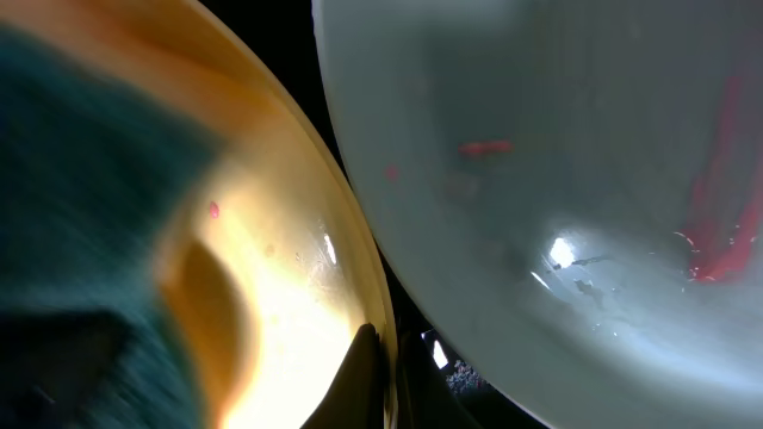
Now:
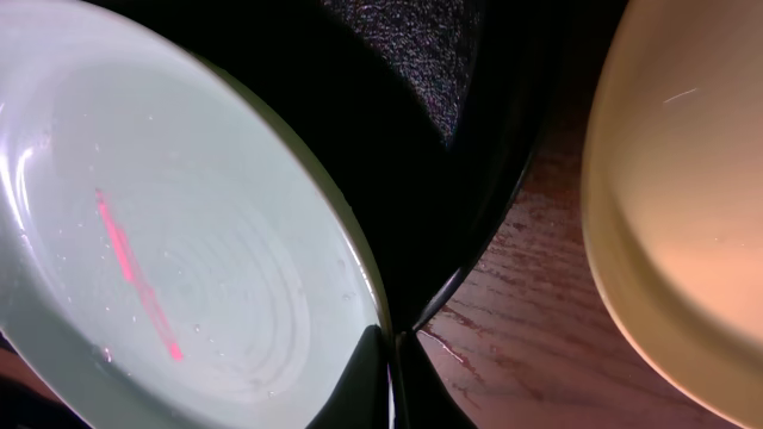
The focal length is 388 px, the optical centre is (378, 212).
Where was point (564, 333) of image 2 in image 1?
out of view
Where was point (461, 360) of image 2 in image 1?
out of view
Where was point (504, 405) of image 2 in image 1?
out of view
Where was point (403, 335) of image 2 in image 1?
on the gripper
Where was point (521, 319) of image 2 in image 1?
out of view
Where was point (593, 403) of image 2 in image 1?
out of view
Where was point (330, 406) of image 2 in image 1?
on the gripper
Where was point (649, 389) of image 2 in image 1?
out of view
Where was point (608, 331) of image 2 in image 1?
out of view
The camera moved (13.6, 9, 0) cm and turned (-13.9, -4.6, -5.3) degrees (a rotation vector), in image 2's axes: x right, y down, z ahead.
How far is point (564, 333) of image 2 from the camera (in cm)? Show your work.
In image 1: out of view, so can't triangulate
Depth by eye ~ 12.7 cm
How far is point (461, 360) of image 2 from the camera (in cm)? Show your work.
In image 1: out of view, so can't triangulate
Depth by eye ~ 14.8 cm
